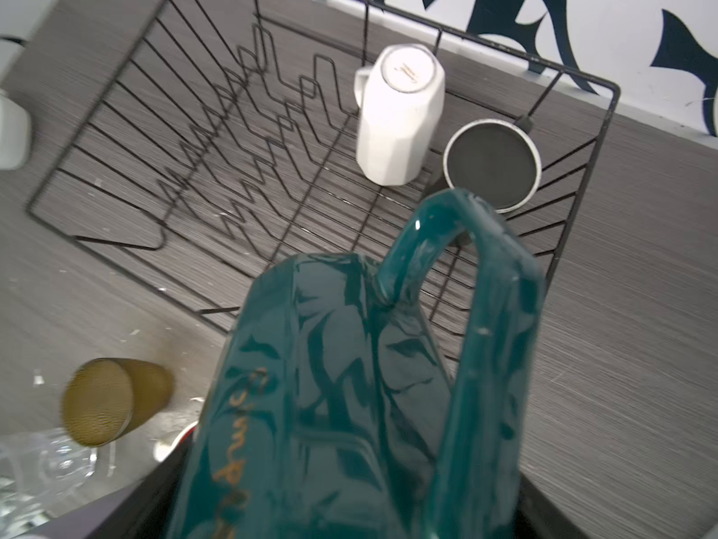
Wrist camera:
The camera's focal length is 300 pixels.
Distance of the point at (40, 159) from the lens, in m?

0.394 m

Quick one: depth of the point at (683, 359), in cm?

35.5 cm

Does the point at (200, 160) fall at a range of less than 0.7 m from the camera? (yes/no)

Yes

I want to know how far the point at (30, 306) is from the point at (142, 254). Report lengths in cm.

15.6 cm

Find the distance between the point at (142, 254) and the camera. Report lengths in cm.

36.8 cm

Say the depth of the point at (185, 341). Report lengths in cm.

34.7 cm

